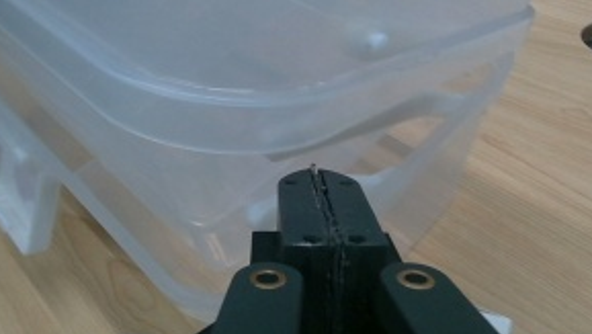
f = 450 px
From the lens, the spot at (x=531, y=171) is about 11.1 inches away.
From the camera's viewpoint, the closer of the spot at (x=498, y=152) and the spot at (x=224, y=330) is the spot at (x=224, y=330).
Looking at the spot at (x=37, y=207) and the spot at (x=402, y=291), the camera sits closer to the spot at (x=402, y=291).
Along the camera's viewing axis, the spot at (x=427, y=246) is 9.9 inches out.
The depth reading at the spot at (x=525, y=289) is 9.1 inches.
